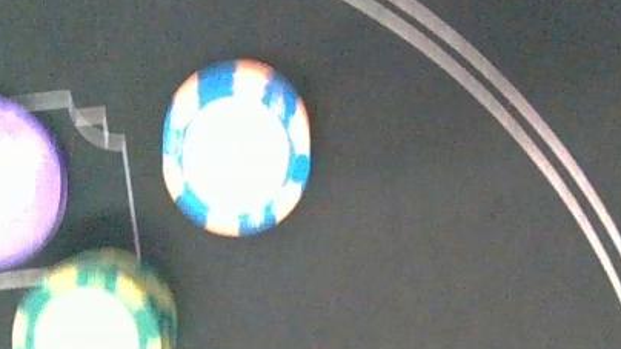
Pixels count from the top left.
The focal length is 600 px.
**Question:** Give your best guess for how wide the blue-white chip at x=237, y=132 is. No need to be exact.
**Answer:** 39 mm

